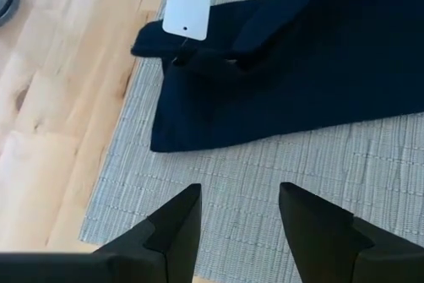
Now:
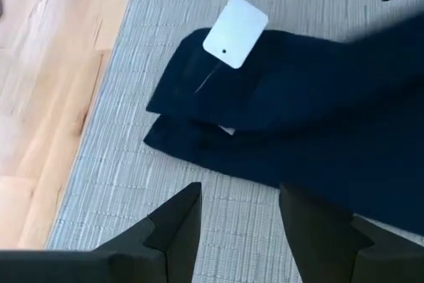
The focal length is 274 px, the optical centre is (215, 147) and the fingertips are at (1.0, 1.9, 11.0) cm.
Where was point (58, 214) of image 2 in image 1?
[101, 173]
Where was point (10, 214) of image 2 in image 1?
[56, 169]
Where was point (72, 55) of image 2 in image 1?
[117, 15]
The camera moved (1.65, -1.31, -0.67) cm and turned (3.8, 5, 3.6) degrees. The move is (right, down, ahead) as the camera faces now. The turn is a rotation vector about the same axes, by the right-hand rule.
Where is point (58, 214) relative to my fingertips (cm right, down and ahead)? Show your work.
In image 1: (101, 173)
Lens distortion: small
Without the rotation = (101, 173) rotated by (-3.8, -5, -3.6) degrees = (73, 201)
Disparity in x = 73 - 58 = 15 px
Pixels from centre = 73 - 215 = -142 px
Depth = (focal length * move right - pixels from centre * move ahead) / disparity = (274 * 1.65 - (-142) * (-0.67)) / 15 = (452.1 - 95.14) / 15 = 356.96 / 15 = 23.8 cm
Right of the camera ≈ -13.8 cm
Down from the camera ≈ 6.0 cm
Offset = (right, down, depth) - fingertips = (-13.8, 6.0, 23.8) - (1.0, 1.9, 11.0) = (-14.8, 4.1, 12.8) cm
Between the fingers? no
